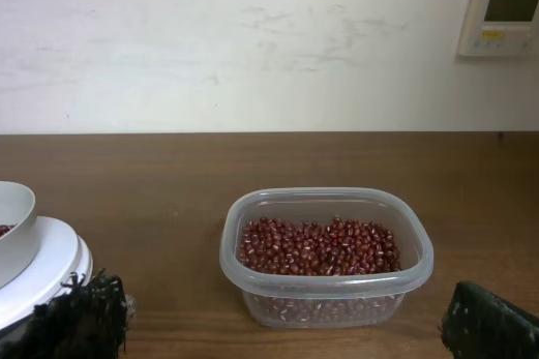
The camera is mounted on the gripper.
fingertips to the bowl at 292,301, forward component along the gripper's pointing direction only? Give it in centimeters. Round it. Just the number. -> 11
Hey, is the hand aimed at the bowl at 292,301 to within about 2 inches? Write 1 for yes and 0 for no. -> 0
